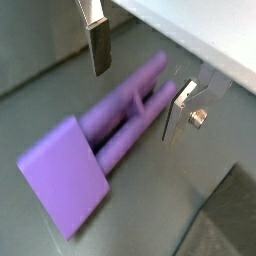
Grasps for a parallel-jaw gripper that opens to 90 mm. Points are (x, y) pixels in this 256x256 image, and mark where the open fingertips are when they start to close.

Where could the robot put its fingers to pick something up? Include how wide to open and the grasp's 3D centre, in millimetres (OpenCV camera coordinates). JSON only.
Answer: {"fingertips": [[22, 215], [102, 139]], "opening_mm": 70, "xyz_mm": [-45, 27, 122]}

